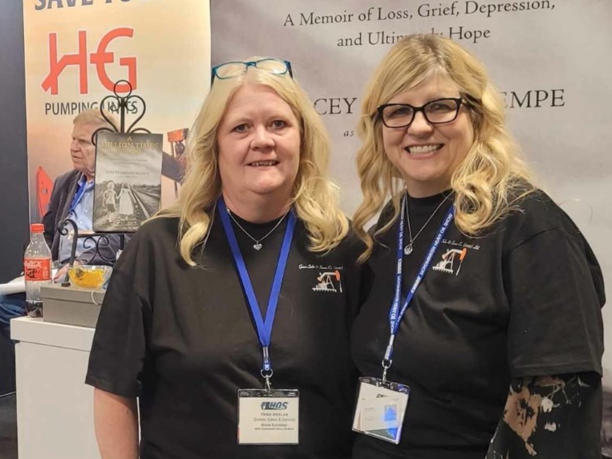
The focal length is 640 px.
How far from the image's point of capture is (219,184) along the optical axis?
174 centimetres

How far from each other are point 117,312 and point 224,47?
162 cm

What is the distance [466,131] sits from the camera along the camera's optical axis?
4.71 ft

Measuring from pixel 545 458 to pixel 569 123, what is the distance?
1.39 m

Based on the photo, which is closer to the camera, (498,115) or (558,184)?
(498,115)

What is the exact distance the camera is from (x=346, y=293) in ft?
5.31

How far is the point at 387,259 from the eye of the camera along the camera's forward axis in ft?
5.03

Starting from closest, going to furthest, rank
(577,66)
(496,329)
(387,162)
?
1. (496,329)
2. (387,162)
3. (577,66)

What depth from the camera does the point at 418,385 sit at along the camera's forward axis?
4.43ft

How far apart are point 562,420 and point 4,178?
175 inches

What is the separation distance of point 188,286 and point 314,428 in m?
0.45

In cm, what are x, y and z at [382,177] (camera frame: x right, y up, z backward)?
(20, 14, -167)

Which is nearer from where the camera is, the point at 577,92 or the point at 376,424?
the point at 376,424

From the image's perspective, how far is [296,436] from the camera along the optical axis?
1491mm

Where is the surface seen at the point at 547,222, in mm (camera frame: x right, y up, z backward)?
(480, 14, -1265)

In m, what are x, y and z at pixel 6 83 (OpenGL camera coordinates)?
(-2.14, 1.04, -4.63)

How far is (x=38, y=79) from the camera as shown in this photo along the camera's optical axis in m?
4.42

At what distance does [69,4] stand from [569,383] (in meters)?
4.02

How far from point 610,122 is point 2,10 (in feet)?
13.7

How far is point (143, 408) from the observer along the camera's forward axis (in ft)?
5.24

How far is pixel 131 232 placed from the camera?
8.17 feet

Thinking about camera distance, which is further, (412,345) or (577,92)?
(577,92)

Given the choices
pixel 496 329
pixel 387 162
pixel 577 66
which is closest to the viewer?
pixel 496 329
